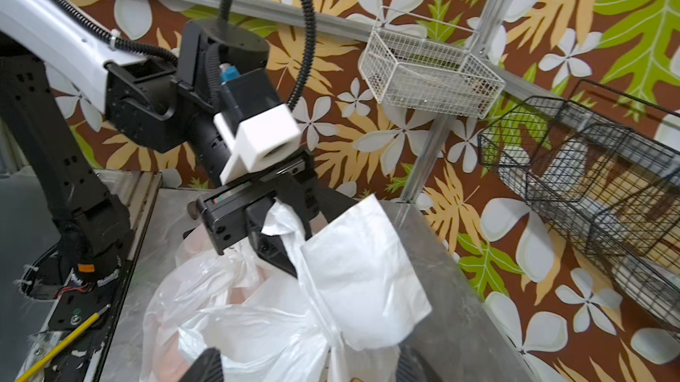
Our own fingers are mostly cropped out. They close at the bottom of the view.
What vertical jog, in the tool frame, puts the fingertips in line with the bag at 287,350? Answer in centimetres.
9.3 cm down
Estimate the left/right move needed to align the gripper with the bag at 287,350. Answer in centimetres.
1.5 cm to the left
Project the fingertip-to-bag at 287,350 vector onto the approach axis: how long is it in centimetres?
Approx. 7.5 cm
